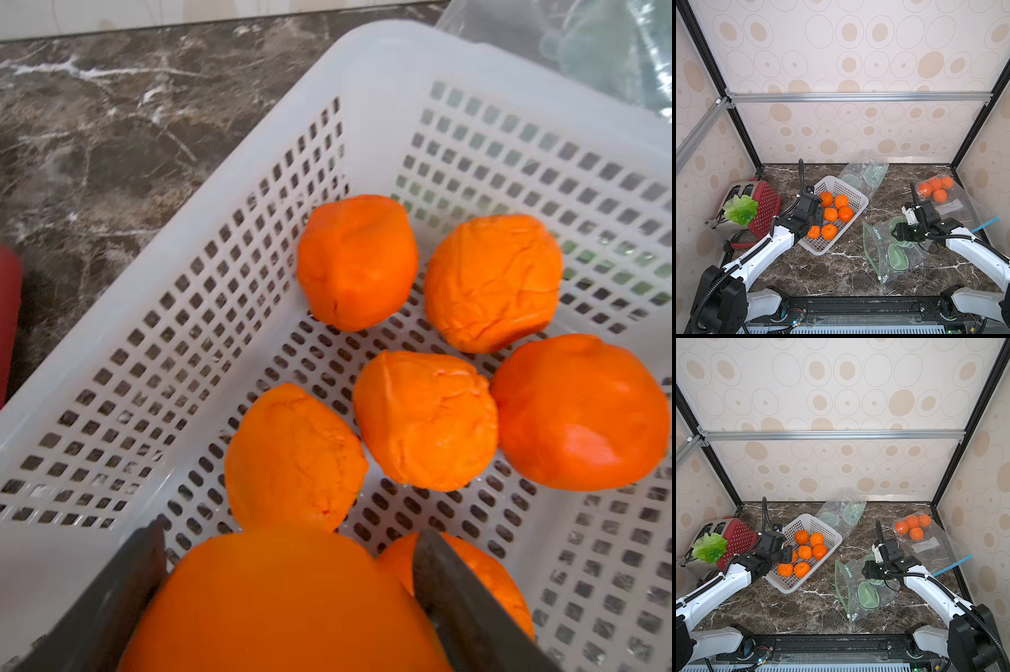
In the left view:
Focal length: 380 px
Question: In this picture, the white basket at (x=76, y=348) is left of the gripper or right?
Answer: Left, no doubt.

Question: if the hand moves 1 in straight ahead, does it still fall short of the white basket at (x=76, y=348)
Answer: yes

